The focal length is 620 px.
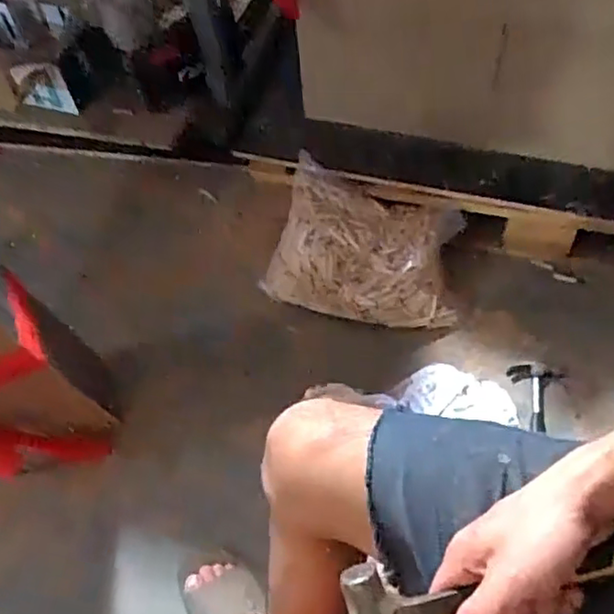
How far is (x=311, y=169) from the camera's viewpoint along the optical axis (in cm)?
113.9

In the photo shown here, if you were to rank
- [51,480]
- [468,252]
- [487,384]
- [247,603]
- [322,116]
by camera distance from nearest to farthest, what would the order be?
[247,603], [51,480], [487,384], [468,252], [322,116]

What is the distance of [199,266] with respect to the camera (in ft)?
4.190

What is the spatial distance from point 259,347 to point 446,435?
0.661 m

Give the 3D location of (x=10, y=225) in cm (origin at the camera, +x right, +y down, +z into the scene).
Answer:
(-64.3, -17.6, 135.3)

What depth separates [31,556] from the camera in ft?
2.987

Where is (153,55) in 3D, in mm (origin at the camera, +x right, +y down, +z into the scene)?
(-275, -451, 1118)

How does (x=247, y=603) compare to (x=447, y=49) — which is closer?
(x=247, y=603)

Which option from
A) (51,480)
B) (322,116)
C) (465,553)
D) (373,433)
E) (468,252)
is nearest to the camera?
(465,553)

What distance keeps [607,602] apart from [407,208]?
82.6 centimetres

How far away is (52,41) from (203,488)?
0.960m

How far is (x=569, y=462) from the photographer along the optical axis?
0.394 metres

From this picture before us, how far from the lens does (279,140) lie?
4.576 feet

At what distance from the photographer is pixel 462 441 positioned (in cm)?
49.2

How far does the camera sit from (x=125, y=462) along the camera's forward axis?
0.983 meters

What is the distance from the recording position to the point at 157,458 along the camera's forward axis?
40.41 inches

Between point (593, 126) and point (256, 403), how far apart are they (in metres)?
0.743

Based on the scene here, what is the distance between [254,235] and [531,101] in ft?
1.821

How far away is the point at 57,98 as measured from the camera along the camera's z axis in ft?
3.909

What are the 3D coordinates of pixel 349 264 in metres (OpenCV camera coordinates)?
(0.073, -0.073, 1.061)

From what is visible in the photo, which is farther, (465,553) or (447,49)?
(447,49)

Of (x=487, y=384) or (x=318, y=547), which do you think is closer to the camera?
(x=318, y=547)

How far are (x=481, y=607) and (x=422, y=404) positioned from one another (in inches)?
27.34
